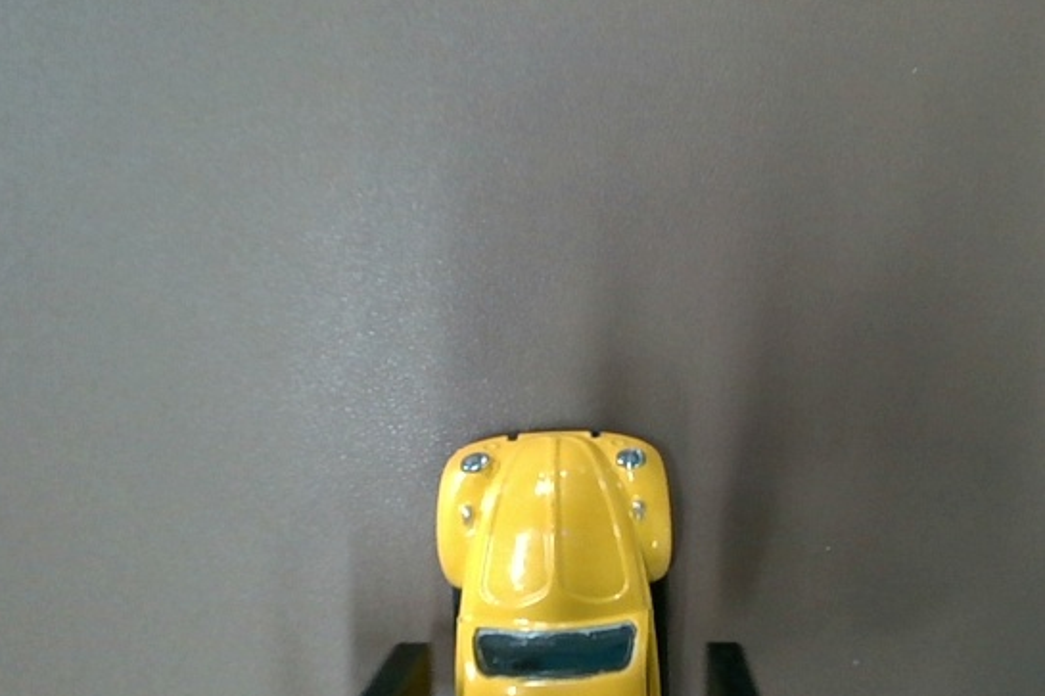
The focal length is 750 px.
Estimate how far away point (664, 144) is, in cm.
16.2
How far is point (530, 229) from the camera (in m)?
0.162
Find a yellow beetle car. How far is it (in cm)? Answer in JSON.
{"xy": [555, 520], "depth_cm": 14.4}
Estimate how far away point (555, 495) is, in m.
0.146
